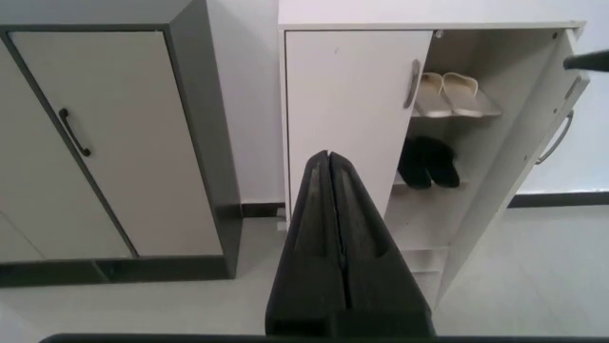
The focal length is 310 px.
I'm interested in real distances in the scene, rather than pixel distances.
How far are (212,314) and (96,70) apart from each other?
28.97 inches

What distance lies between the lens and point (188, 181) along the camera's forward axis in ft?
2.498

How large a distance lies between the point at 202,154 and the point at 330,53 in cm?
36.5

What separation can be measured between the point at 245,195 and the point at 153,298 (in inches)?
17.83

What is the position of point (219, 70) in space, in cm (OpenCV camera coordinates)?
(-23.7, -30.3, 89.2)

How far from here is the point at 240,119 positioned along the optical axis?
0.990 meters

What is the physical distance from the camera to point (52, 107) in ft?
2.057

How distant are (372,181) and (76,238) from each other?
2.743 feet

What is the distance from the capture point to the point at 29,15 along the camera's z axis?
0.569m

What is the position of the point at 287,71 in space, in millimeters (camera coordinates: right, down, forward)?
(-29, -208, 625)

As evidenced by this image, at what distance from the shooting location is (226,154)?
0.980 meters

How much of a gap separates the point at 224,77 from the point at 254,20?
0.601 feet

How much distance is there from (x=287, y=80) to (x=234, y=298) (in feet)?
2.333

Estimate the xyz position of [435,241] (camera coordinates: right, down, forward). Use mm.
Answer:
(420, 206, 986)

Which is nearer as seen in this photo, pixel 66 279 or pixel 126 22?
pixel 126 22

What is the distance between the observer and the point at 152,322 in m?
0.937

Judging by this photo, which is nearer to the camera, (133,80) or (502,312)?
(133,80)

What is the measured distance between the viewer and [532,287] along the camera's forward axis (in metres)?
1.072

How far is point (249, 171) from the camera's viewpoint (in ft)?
3.688

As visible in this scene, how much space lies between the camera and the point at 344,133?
0.738m
